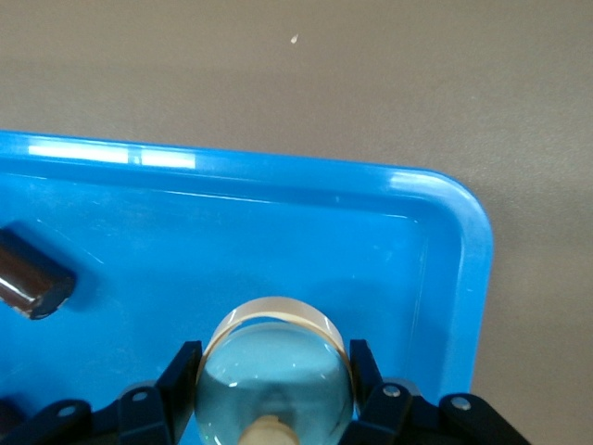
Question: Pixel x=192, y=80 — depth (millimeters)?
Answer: 198

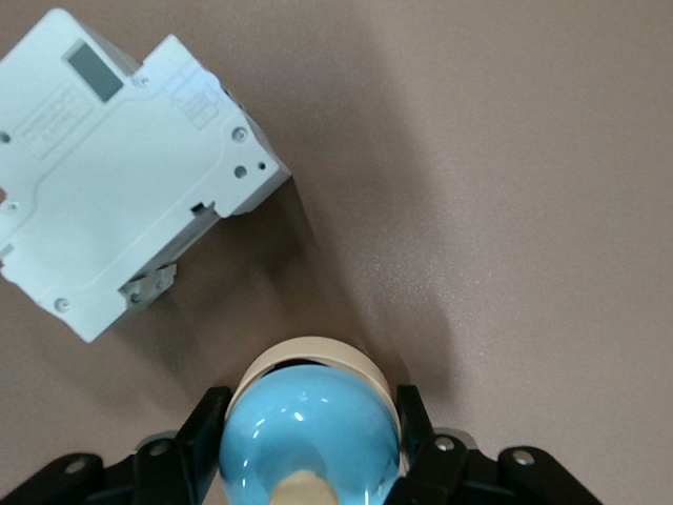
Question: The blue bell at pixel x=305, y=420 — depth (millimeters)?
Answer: 118

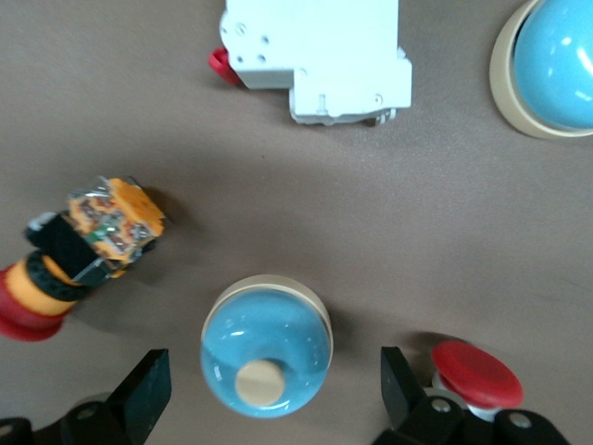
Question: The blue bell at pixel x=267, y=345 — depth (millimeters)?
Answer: 146

